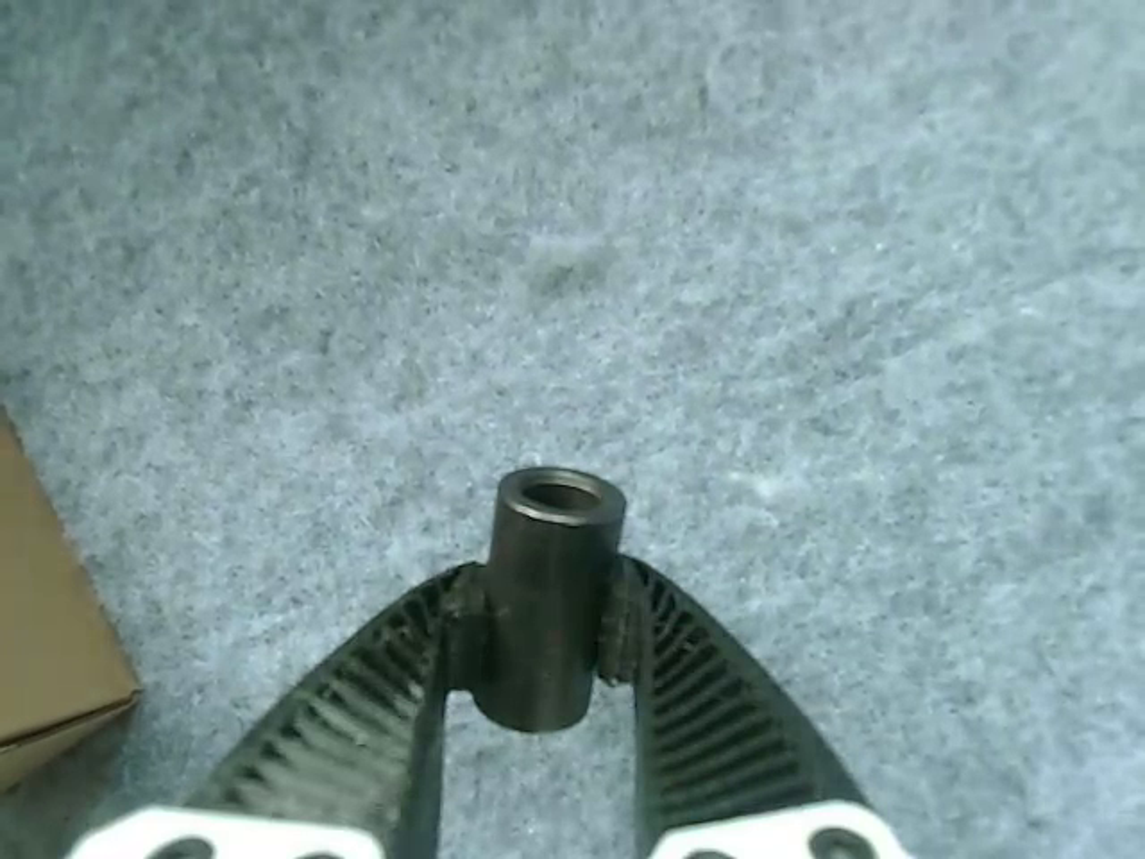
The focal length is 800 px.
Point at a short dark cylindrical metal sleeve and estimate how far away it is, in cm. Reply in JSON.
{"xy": [559, 519], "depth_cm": 10.3}
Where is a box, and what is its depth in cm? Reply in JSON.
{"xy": [65, 671], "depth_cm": 15.7}
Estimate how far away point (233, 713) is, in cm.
16.7
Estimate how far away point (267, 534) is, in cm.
16.7
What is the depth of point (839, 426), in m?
0.145
